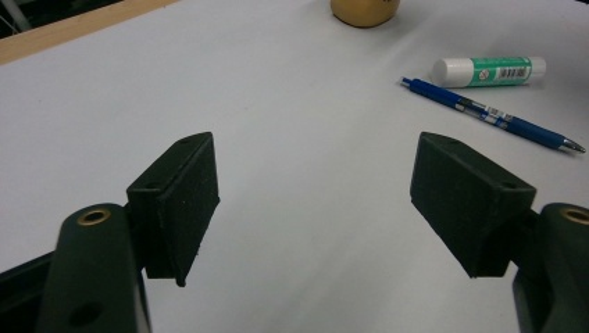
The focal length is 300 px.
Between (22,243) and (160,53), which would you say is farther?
(160,53)

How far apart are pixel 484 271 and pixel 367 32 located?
12.48 inches

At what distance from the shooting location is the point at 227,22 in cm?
34.5

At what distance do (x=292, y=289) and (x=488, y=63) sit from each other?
0.845 feet

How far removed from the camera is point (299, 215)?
0.192 metres

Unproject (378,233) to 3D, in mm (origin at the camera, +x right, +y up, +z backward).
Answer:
(53, -42, -186)

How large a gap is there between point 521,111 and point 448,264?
177 millimetres

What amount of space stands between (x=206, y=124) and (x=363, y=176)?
0.130 m

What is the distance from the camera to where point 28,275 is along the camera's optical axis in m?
0.064

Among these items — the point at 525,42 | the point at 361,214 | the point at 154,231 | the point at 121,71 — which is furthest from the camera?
the point at 525,42

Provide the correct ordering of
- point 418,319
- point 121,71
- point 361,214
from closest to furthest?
point 418,319
point 361,214
point 121,71

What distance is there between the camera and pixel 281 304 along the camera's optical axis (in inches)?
6.22

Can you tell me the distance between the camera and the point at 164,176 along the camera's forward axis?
78 mm

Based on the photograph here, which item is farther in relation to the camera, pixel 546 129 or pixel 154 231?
pixel 546 129

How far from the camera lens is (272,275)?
168 mm

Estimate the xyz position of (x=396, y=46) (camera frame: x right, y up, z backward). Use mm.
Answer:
(112, 129, -324)

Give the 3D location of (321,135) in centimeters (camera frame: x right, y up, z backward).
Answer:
(2.2, 2.4, -23.7)

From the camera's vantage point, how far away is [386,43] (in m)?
0.326

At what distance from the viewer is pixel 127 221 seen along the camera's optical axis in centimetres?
7.2

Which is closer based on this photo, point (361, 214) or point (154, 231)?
point (154, 231)

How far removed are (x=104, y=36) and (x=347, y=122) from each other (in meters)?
0.275

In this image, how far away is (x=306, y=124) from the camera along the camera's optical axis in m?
0.245

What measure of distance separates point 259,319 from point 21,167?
19.8 centimetres
